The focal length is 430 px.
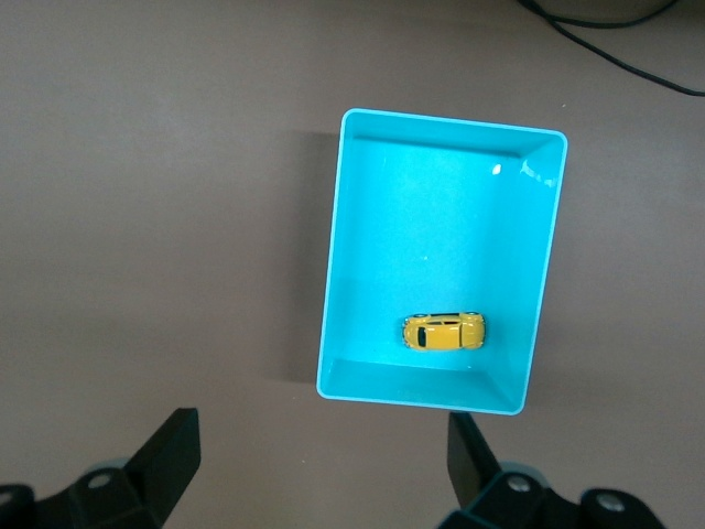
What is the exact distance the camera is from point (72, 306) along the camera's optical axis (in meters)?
0.571

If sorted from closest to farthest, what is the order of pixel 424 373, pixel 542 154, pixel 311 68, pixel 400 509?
pixel 542 154
pixel 311 68
pixel 424 373
pixel 400 509

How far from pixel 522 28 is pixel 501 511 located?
585 millimetres

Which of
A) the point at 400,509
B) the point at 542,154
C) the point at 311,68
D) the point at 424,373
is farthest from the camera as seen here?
the point at 400,509

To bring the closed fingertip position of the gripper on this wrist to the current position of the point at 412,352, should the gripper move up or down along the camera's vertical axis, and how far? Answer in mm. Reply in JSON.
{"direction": "down", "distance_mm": 57}

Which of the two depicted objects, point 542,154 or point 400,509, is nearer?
point 542,154

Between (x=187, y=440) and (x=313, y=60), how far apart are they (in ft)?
1.644

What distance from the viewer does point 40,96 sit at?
0.534 meters

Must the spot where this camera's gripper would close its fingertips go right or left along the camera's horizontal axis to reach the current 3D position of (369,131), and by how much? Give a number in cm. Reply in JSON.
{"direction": "right", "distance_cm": 2.8}

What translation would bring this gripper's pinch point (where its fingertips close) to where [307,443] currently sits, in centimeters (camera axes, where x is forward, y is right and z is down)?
(43.5, -5.6, 19.0)

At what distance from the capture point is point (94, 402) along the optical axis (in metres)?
0.589

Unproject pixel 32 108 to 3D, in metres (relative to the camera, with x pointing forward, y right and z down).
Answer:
(0.536, -0.410, -0.200)

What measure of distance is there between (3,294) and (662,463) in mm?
946

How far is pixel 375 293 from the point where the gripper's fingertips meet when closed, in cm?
40.8

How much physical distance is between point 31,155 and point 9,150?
0.092 ft

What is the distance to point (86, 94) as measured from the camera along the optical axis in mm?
534

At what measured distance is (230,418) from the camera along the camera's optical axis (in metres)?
0.593

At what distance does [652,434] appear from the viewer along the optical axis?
0.600 metres

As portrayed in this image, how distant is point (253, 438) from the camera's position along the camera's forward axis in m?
0.597

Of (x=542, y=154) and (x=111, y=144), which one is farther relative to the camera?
(x=111, y=144)

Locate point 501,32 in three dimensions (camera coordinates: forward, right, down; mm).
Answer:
(528, 183, -292)

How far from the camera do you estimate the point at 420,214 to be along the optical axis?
1.821 feet

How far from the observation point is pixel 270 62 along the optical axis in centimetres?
53.0

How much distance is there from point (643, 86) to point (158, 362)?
73.4 cm

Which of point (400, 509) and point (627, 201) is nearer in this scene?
point (627, 201)

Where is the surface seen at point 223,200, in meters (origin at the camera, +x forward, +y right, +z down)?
(0.553, -0.172, -0.086)

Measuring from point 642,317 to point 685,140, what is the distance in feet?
0.781
